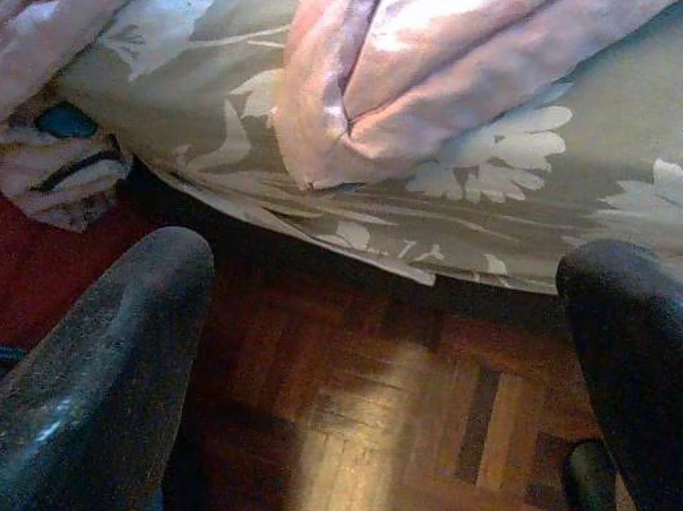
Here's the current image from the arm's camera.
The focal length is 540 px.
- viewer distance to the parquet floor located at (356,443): 63.9 centimeters
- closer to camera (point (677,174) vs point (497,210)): Point (677,174)
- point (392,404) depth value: 64.3 centimeters
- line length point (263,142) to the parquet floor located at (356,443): 42.8 centimeters
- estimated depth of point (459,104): 24.4 centimeters
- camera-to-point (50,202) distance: 51.6 centimeters
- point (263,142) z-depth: 33.8 centimeters
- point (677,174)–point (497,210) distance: 9.5 centimeters
